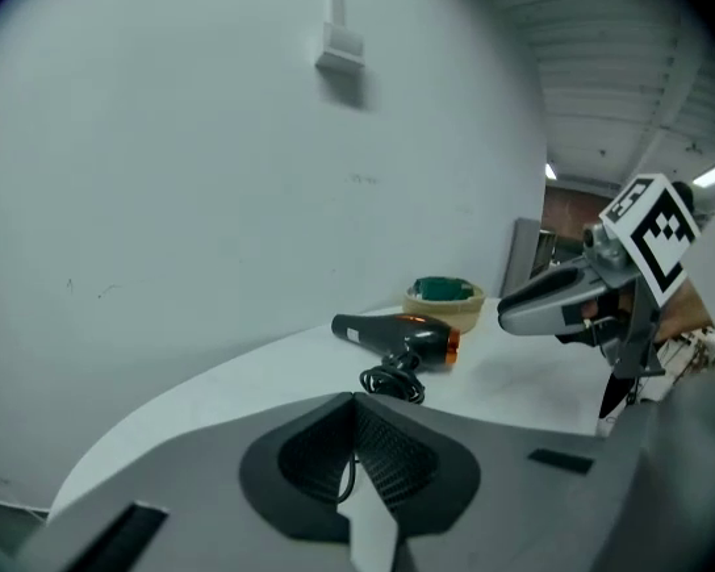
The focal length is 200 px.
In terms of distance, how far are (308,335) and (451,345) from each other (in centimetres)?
28.8

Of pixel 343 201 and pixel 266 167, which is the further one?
pixel 343 201

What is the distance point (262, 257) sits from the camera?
334 millimetres

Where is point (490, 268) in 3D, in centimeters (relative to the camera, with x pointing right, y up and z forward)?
(68.9, 9.4, 92.7)

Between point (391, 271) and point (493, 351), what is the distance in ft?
1.02

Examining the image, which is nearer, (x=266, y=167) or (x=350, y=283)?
(x=266, y=167)

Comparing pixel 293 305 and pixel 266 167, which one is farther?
pixel 293 305

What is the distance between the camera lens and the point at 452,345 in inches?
11.08

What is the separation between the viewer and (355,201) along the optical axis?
405 mm

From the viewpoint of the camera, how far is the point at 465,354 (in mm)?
359

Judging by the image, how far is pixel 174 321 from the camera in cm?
26.8

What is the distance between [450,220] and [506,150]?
0.62 metres

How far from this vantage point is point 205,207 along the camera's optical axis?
0.26 m

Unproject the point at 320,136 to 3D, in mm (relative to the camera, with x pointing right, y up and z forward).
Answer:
(-66, 280, 319)

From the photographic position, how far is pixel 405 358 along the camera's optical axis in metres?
0.28

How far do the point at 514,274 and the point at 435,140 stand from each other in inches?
38.56

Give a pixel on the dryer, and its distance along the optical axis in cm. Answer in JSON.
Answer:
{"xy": [396, 334], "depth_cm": 31.4}

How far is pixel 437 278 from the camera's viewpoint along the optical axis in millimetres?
436
